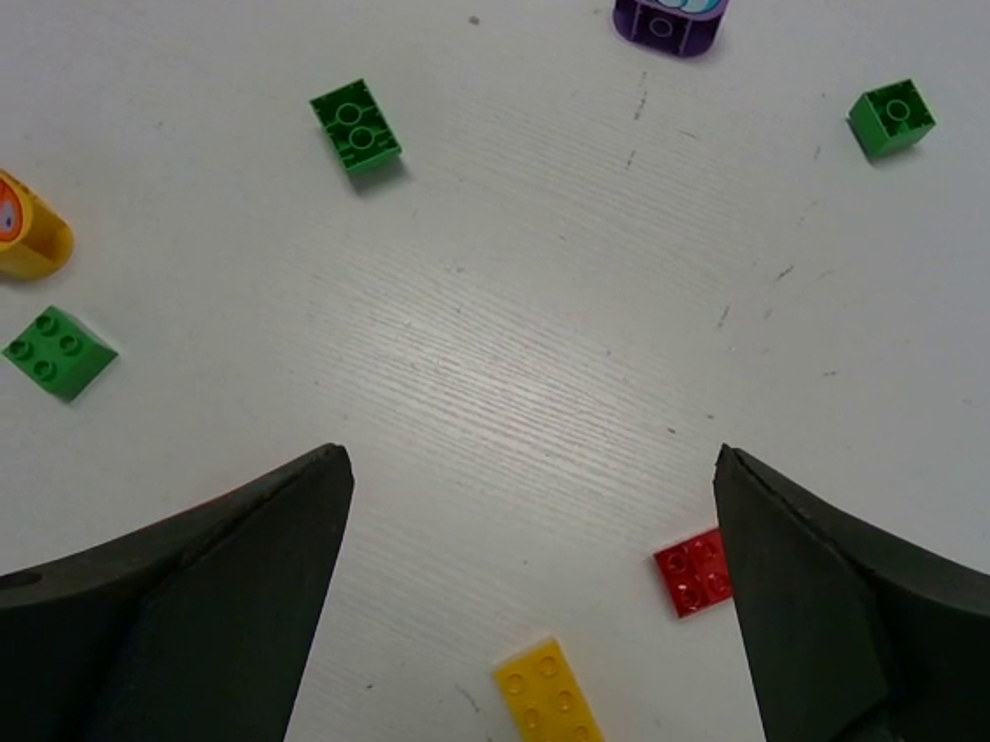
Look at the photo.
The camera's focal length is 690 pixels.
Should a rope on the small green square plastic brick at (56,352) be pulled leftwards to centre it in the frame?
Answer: no
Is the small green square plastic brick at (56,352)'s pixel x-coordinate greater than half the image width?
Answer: no
